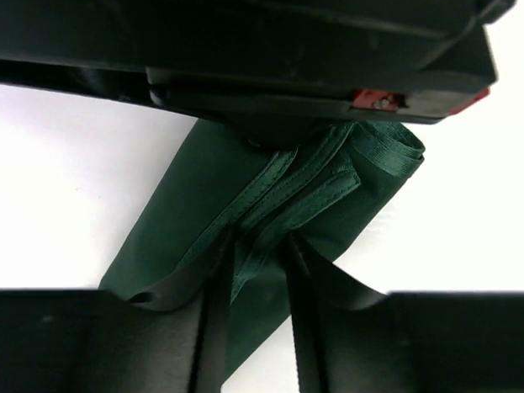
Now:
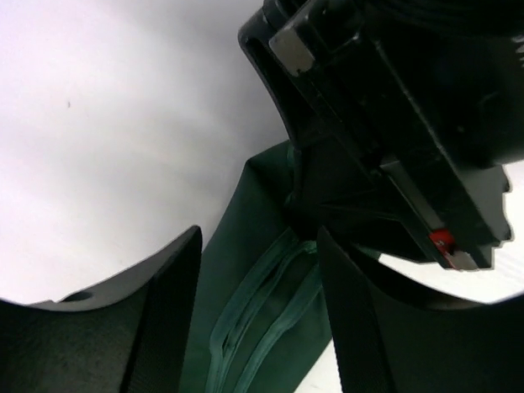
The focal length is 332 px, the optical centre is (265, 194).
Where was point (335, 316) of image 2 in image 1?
on the gripper
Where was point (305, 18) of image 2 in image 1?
moved
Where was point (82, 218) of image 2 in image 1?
[37, 260]
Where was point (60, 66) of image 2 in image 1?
out of view
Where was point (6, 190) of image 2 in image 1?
out of view
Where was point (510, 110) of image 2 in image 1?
moved
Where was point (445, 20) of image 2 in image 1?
moved
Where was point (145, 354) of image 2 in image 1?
on the gripper
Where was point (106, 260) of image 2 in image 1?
hidden
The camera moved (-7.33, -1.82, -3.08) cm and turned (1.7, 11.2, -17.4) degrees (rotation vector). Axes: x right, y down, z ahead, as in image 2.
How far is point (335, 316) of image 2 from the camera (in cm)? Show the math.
Same point in image 1: it moves with the camera, so can't triangulate
Estimated depth ≈ 11.7 cm
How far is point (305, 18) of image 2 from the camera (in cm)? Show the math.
Same point in image 1: it moved, so can't triangulate
Estimated depth ≈ 5.9 cm
